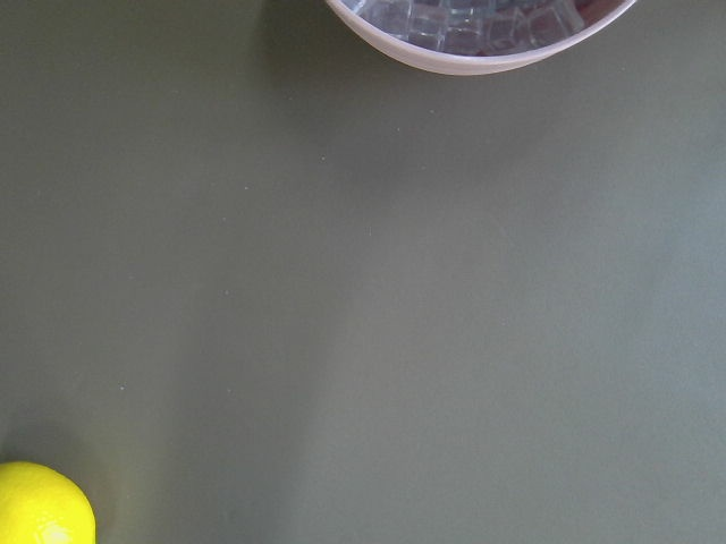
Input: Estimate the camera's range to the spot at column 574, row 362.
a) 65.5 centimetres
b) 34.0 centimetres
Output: b
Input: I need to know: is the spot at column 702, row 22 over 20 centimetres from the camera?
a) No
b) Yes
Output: b
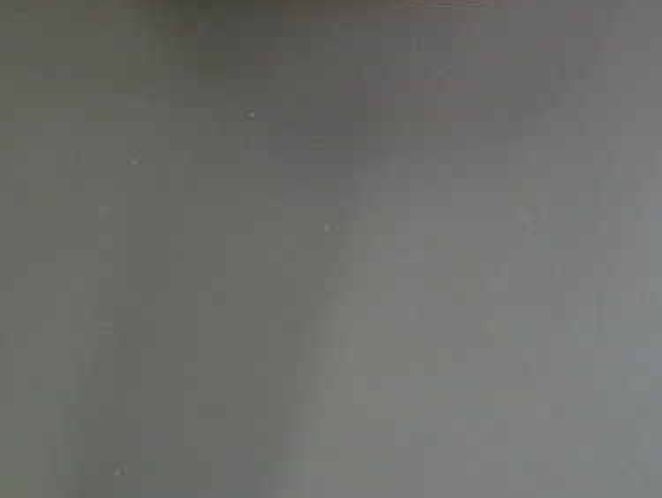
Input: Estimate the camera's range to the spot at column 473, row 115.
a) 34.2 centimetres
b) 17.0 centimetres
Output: a
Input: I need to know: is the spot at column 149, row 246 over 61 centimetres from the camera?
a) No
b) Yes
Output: a
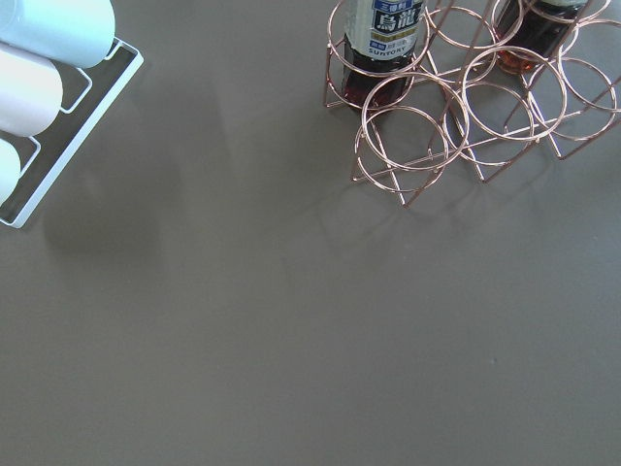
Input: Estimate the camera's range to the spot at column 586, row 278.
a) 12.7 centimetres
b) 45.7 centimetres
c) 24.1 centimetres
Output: b
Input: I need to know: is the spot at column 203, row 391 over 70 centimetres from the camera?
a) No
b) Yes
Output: a
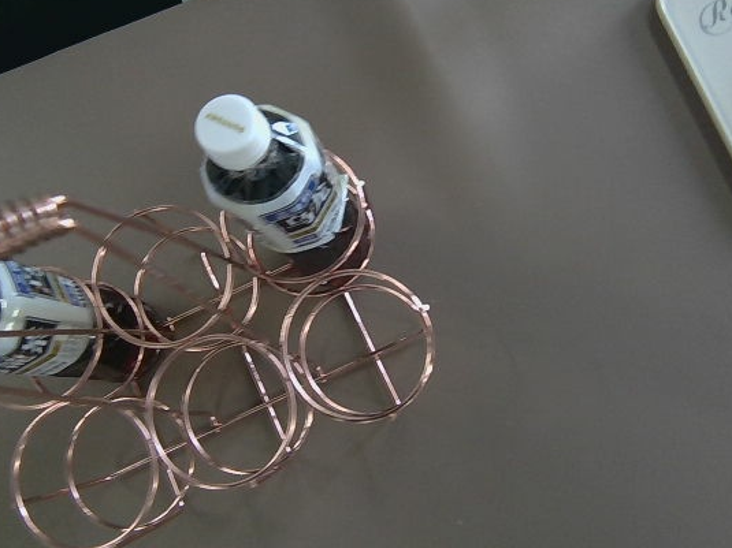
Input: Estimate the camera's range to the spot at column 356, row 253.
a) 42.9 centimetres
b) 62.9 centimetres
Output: a
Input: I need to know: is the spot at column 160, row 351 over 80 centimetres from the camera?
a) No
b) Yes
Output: a
